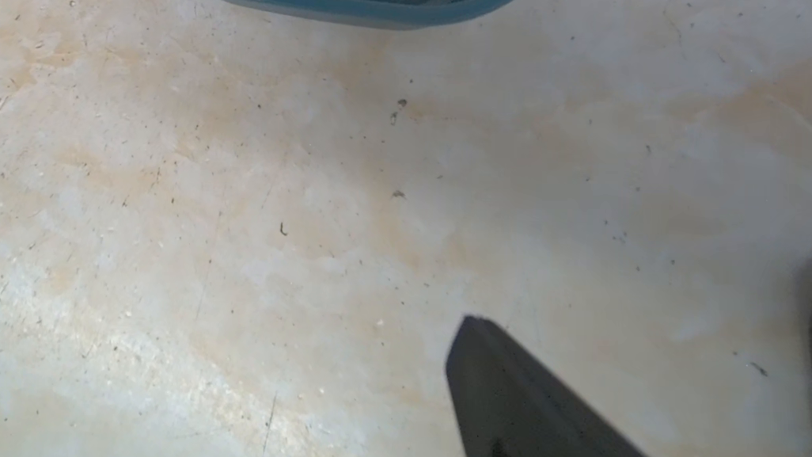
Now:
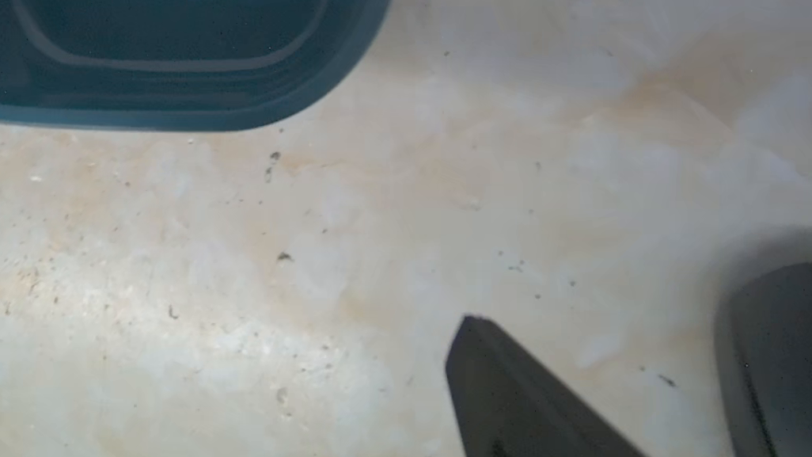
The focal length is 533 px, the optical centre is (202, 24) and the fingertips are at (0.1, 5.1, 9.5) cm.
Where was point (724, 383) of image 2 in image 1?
out of view
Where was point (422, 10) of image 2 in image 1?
out of view
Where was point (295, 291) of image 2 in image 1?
[404, 228]
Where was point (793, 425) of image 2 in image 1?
out of view
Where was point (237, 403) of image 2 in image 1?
[333, 324]
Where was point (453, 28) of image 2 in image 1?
[580, 17]
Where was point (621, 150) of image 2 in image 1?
[728, 147]
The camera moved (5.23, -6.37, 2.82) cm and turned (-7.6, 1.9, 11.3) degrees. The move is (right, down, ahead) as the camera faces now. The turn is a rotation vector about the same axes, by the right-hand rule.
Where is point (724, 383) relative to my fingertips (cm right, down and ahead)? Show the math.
Match in image 1: out of view, so can't triangulate
Depth ≈ 17.2 cm
Right of the camera ≈ 16.9 cm
Down from the camera ≈ 10.8 cm
Offset = (right, down, depth) - fingertips = (16.9, 10.8, 17.2) - (0.1, 5.1, 9.5) = (16.8, 5.7, 7.7) cm
Would closing now pinch that exact spot? no
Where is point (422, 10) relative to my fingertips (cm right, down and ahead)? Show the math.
Match in image 1: out of view, so can't triangulate
Depth ≈ 19.7 cm
Right of the camera = (x - centre x) * depth / focal length = (422 - 202) * 19.7 / 533 = 8.1 cm
Down from the camera = (y - centre y) * depth / focal length = (10 - 24) * 19.7 / 533 = -0.5 cm
Offset = (right, down, depth) - fingertips = (8.1, -0.5, 19.7) - (0.1, 5.1, 9.5) = (8.0, -5.6, 10.2) cm
Would closing now pinch that exact spot? no
